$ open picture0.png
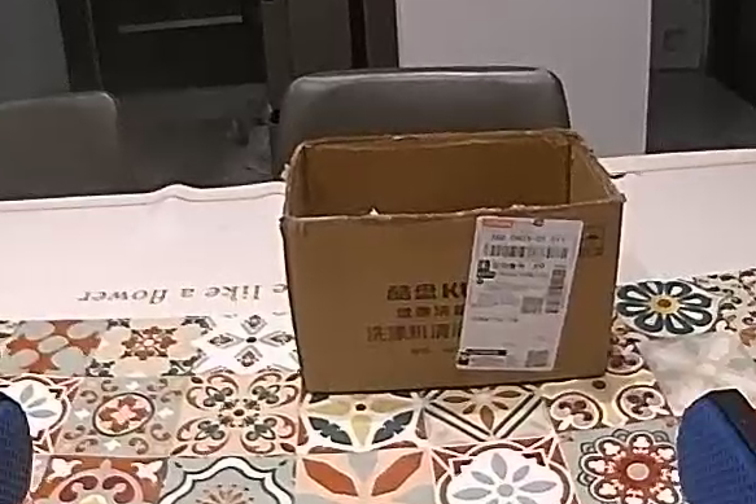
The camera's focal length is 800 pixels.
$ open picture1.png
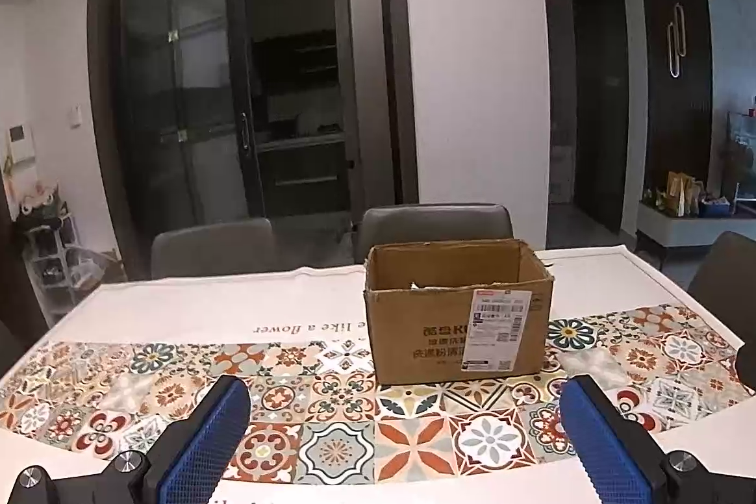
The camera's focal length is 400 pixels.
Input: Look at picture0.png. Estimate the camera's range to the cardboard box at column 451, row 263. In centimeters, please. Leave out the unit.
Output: 52.9
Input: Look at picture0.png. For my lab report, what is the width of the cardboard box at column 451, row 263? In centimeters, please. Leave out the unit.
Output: 22.7
